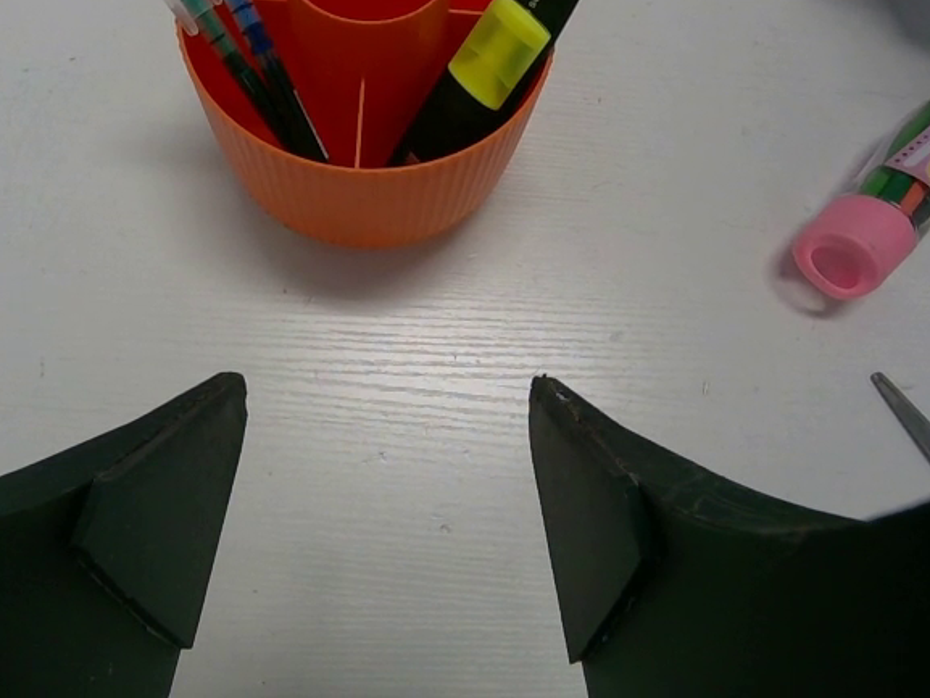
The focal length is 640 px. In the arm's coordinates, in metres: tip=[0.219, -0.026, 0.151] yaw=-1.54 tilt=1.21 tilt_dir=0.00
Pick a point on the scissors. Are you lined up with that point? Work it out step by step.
Scissors: at (919, 427)
Where the gripper would land if it went straight down: (369, 457)
Offset right in the picture ≈ 0.266 m
Offset up in the picture ≈ 0.017 m
Picture right, in the arm's axes = (cos(yaw), sin(yaw)) = (cos(-1.54), sin(-1.54)) = (0.031, -1.000)
Picture up, in the arm's axes = (-sin(yaw), cos(yaw)) = (1.000, 0.031)
Move = offset right * picture right + offset up * picture up = 0.266 * (0.031, -1.000) + 0.017 * (1.000, 0.031) = (0.025, -0.265) m
Target = tip + move = (0.219, -0.026) + (0.025, -0.265) = (0.244, -0.291) m
Length of the move = sqrt(0.025^2 + (-0.265)^2) = 0.266 m
Lined up (within 0.02 m)? 0.266 >= 0.02, so no
